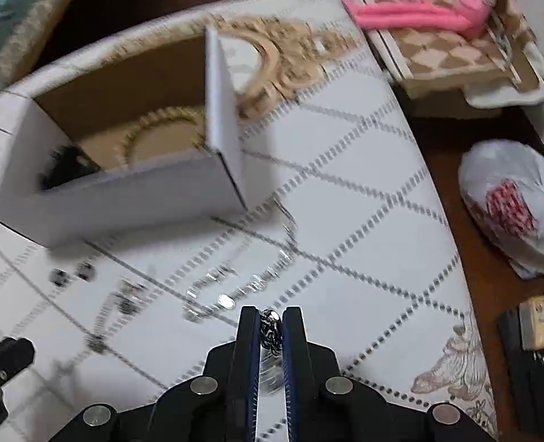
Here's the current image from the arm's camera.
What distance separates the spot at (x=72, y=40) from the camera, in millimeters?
I'd estimate 1257 mm.
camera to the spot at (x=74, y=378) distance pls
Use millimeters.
That's 201 mm.
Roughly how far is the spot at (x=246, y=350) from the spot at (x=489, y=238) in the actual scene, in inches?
It's about 28.1 in.
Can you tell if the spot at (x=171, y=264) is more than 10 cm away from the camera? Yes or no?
yes
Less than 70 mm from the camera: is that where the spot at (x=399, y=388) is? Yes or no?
no
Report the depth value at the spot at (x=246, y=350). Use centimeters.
About 8.6 cm from the camera.
